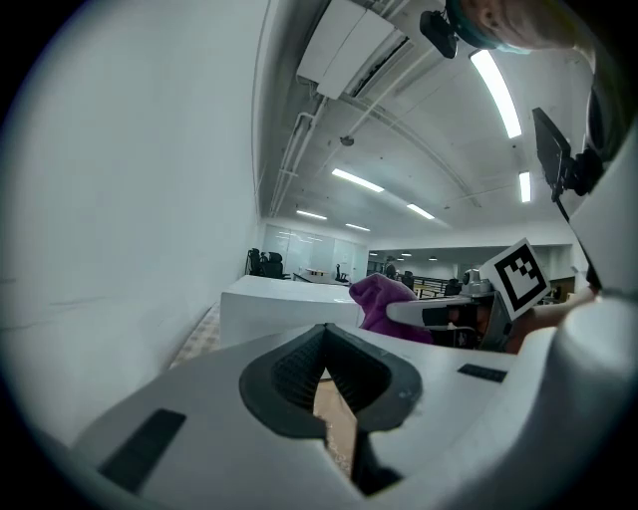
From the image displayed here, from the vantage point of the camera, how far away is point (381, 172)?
3445mm

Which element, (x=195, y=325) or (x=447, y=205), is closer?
(x=195, y=325)

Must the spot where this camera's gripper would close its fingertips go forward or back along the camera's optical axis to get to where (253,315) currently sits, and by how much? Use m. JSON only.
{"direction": "forward", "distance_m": 0.209}

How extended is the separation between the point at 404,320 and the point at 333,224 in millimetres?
5701

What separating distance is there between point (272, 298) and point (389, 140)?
3.440 metres

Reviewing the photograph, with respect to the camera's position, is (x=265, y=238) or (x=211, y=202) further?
(x=265, y=238)

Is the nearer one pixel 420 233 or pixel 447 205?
pixel 447 205

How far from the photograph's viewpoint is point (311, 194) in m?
5.136

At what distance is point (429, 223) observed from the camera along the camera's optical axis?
475.2cm

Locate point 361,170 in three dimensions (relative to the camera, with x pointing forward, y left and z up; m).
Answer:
(3.542, -1.034, 2.113)

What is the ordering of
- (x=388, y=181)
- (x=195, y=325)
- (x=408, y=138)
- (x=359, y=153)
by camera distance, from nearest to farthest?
(x=195, y=325) → (x=408, y=138) → (x=359, y=153) → (x=388, y=181)

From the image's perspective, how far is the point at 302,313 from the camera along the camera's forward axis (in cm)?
35.6

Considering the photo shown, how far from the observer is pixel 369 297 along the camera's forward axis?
0.212m

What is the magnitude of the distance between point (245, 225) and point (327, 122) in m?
2.402

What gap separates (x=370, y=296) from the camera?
8.28 inches

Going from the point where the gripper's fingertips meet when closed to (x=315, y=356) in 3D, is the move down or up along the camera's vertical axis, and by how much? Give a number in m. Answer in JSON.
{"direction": "down", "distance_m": 0.018}

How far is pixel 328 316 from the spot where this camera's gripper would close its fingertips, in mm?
290

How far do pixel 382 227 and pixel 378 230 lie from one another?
7.86 inches

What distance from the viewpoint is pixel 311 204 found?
18.250 ft

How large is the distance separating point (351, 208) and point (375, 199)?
1.159 m

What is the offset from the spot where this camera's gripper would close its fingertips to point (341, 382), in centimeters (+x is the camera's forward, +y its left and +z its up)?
(-2.7, -0.6, -3.5)

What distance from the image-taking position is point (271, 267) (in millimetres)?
2400

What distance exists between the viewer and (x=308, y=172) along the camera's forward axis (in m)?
3.948

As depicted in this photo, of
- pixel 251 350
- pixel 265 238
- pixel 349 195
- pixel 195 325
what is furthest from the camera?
pixel 265 238

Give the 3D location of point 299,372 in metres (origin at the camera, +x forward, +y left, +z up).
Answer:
(0.073, 0.013, -0.069)

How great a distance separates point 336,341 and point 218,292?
1480 mm

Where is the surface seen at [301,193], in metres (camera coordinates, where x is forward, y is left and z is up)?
(5.164, 0.707, 2.111)
